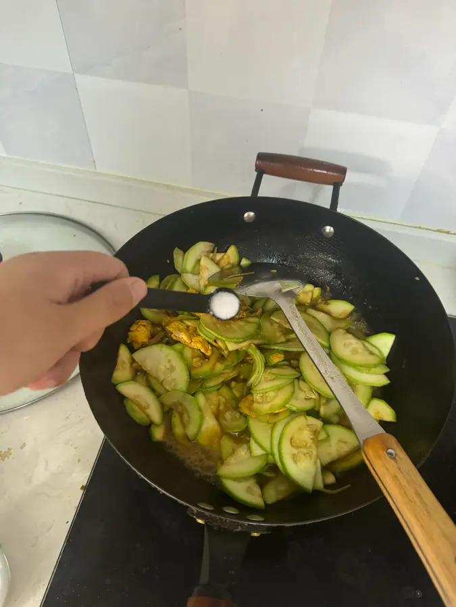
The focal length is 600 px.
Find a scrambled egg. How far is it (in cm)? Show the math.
Position in the image: (188, 336)
Endpoints: (167, 324), (211, 351)
Size in the image = √((211 - 167)² + (351 - 324)²) = 52 px
Actual size ≈ 5.0 cm
Depth = focal length · actual size / size in the image = 600 · 5.0 / 52 = 57.7 cm
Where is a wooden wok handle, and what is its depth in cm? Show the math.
Position in the image: (300, 168)
Endpoints: (256, 161), (344, 176)
Size in the image = √((344 - 256)² + (176 - 161)²) = 89 px
Actual size ≈ 8.5 cm
Depth = focal length · actual size / size in the image = 600 · 8.5 / 89 = 57.3 cm
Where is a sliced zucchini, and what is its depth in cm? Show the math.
Position in the image: (299, 452)
Endpoints: (294, 417), (305, 490)
Size in the image = √((305 - 294)² + (490 - 417)²) = 74 px
Actual size ≈ 6.3 cm
Depth = focal length · actual size / size in the image = 600 · 6.3 / 74 = 51.1 cm
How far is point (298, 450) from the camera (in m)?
0.517
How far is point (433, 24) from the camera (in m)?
0.499
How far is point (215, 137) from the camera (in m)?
0.635
